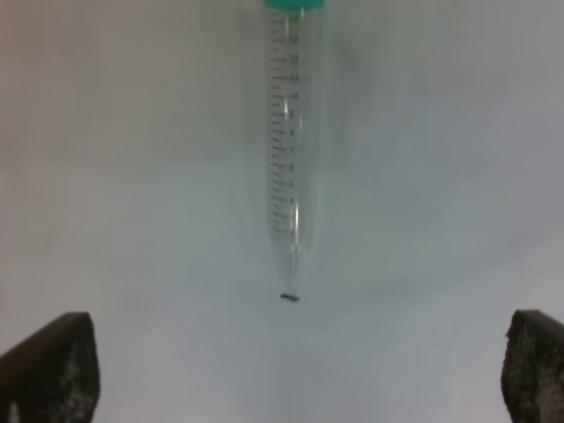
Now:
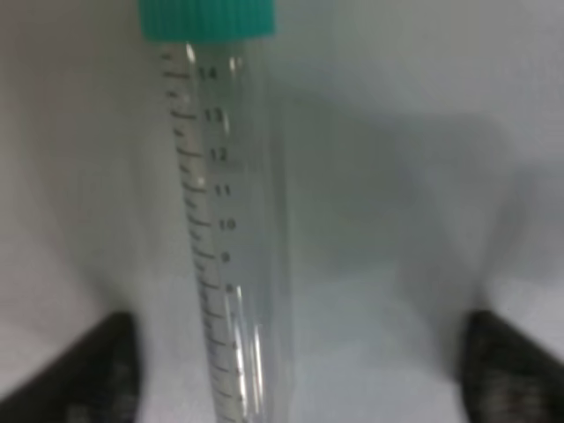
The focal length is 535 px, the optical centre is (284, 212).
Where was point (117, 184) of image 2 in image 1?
[229, 84]
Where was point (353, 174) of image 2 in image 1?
[352, 85]
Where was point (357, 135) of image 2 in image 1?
[354, 64]
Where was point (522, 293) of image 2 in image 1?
[441, 161]
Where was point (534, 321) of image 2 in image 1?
[448, 179]
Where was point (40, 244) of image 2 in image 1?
[185, 115]
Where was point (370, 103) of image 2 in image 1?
[361, 47]
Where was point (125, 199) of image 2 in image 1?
[232, 92]
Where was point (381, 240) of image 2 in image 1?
[365, 124]
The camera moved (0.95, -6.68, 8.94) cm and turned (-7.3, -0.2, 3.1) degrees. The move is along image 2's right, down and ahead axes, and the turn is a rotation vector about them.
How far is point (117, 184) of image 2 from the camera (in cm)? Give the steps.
Same point in image 1: (229, 84)
Lens distortion: small
Corrected for the turn = (229, 84) rotated by (7.3, 0.2, -3.1) degrees = (220, 13)
Shift in y = 13 − 184 = -171 px
Pixels from centre = 13 − 212 = -199 px
Depth = (focal length × move down − pixels from centre × move ahead) ÷ shift = (535 × (-6.68) − (-199) × 8.94) ÷ (-171) = (-3573.8 − (-1779.06)) ÷ (-171) = -1794.74 ÷ (-171) = 10.5 cm
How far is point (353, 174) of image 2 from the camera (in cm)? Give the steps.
Same point in image 1: (352, 85)
Lens distortion: small
Corrected for the turn = (352, 85) rotated by (7.3, 0.2, -3.1) degrees = (348, 7)
Shift in y = 7 − 174 = -167 px
Pixels from centre = 7 − 212 = -205 px
Depth = (focal length × move down − pixels from centre × move ahead) ÷ shift = (535 × (-6.68) − (-205) × 8.94) ÷ (-167) = (-3573.8 − (-1832.7)) ÷ (-167) = -1741.1 ÷ (-167) = 10.4 cm
